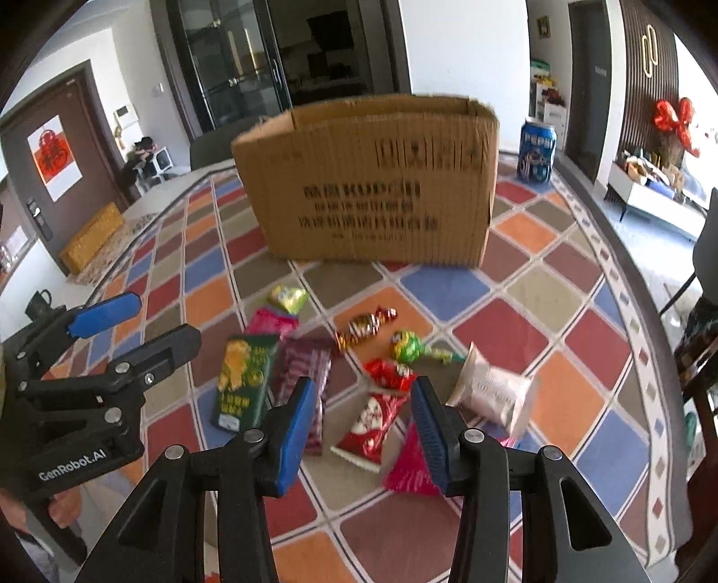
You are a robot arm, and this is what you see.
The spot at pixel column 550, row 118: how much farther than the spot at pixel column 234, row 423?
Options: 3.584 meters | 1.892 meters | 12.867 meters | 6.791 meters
1.892 meters
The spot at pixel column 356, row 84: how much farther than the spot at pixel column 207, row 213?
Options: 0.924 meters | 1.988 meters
1.988 meters
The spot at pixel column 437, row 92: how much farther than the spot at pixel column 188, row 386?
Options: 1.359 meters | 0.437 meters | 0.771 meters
0.771 meters
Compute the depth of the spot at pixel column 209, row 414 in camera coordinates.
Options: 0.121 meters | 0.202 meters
0.202 meters
